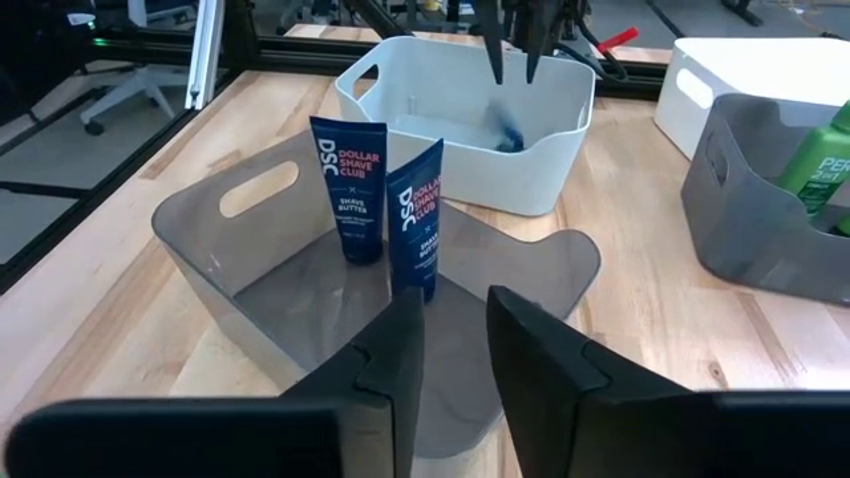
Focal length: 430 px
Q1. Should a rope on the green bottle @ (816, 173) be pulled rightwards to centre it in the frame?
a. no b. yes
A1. a

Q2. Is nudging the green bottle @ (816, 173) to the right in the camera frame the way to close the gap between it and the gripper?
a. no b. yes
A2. a

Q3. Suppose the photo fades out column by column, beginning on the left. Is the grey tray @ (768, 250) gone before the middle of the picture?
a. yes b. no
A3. b

